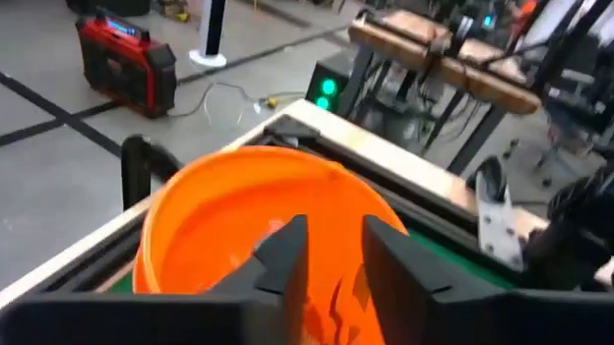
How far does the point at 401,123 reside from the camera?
90.09 inches

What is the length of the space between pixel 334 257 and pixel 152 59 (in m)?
1.665

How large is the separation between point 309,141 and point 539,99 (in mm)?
1157

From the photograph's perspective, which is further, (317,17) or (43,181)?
(317,17)

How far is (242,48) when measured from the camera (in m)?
3.006

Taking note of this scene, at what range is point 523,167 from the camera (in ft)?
8.854

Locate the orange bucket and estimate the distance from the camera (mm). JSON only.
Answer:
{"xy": [199, 227], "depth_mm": 205}

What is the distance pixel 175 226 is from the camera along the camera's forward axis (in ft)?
0.594

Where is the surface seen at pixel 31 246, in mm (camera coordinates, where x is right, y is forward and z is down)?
(-930, 1072, 250)

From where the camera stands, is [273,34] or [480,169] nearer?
[480,169]

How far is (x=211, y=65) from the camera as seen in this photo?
253.9cm

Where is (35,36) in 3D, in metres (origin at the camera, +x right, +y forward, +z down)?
(-1.801, 2.123, -0.902)

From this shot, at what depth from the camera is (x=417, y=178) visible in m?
0.457

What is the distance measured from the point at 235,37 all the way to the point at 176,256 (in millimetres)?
3365

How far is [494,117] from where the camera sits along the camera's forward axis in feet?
4.006

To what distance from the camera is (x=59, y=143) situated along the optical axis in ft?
4.790

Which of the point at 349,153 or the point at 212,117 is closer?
the point at 349,153

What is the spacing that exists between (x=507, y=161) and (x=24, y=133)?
3250 millimetres
